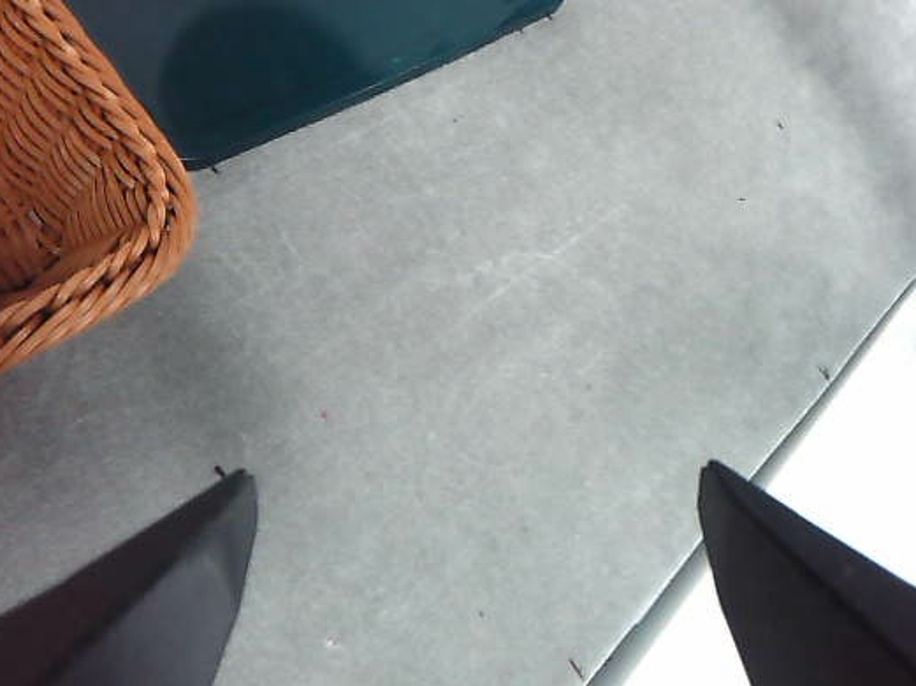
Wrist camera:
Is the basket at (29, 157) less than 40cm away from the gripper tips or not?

Yes

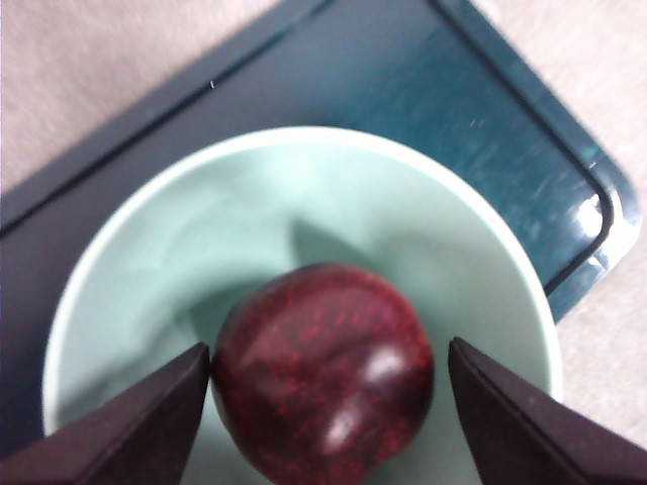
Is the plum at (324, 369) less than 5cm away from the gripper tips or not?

Yes

